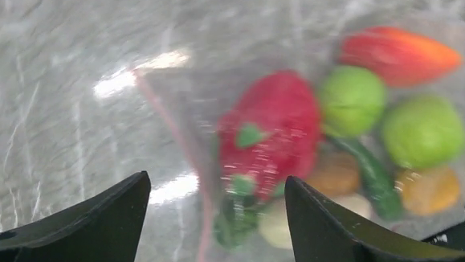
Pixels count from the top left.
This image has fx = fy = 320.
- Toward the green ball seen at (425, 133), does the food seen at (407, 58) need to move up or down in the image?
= down
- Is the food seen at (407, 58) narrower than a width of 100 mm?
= Yes.
